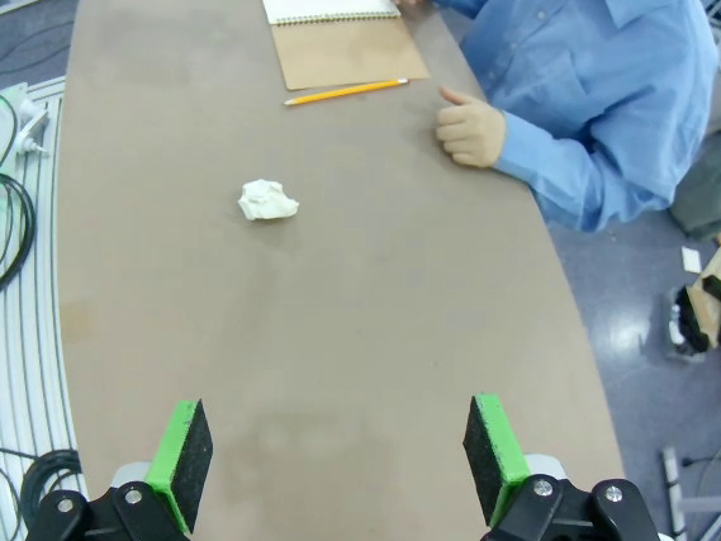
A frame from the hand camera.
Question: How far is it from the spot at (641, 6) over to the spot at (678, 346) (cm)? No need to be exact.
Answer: 152 cm

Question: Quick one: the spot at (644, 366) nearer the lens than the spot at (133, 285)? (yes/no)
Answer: no

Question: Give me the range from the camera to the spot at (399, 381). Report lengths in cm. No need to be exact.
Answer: 47 cm

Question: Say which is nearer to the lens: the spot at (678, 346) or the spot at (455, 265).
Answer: the spot at (455, 265)

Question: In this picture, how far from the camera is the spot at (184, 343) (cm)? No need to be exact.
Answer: 44 cm

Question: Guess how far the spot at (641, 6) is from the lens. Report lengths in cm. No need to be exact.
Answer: 44 cm

